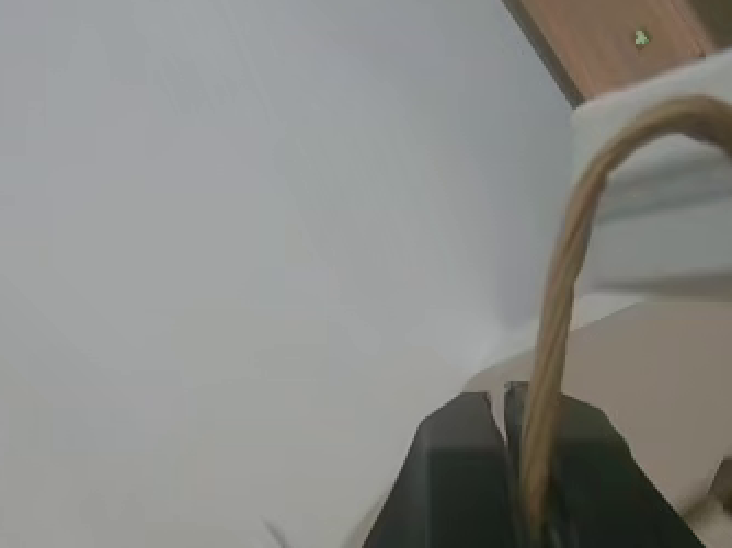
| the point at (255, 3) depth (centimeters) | 98 |
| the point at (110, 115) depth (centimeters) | 84 |
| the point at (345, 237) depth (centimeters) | 92 |
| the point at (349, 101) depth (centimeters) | 101 |
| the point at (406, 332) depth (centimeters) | 91 |
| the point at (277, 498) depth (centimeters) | 74 |
